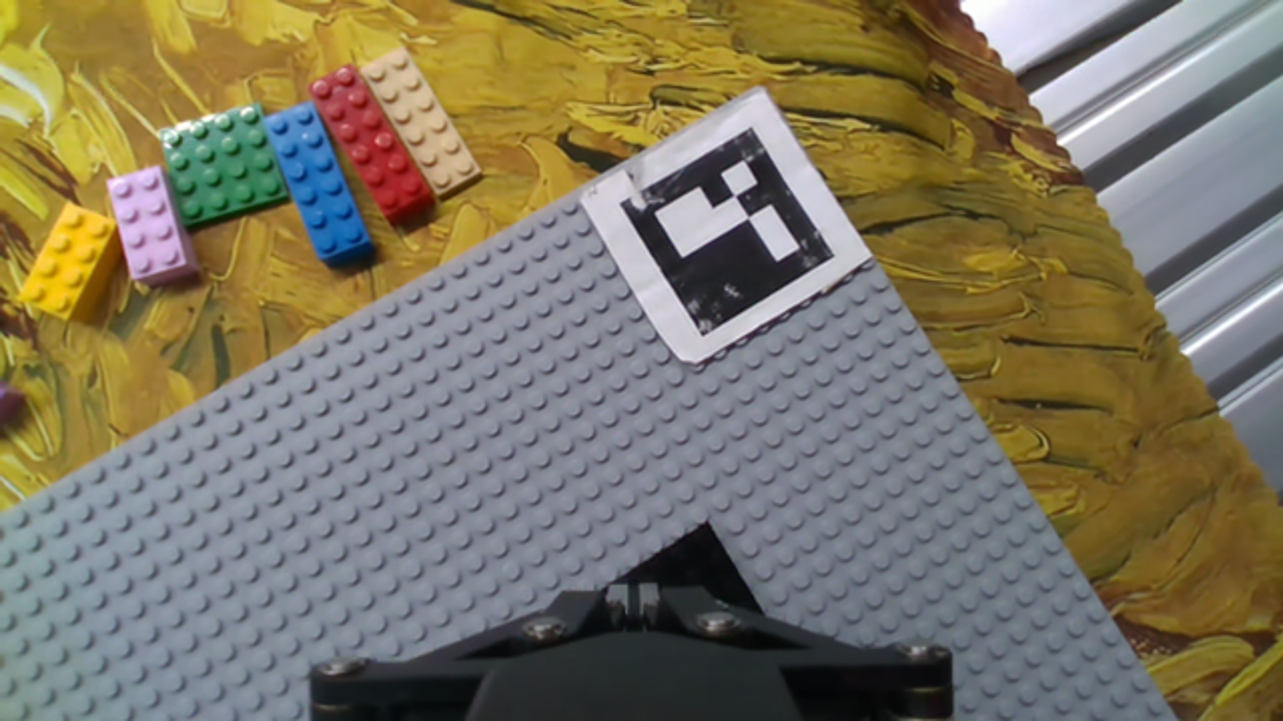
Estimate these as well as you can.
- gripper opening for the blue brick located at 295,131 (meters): 0.016
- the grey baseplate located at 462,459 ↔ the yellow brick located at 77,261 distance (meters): 0.124
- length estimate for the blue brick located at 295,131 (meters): 0.049
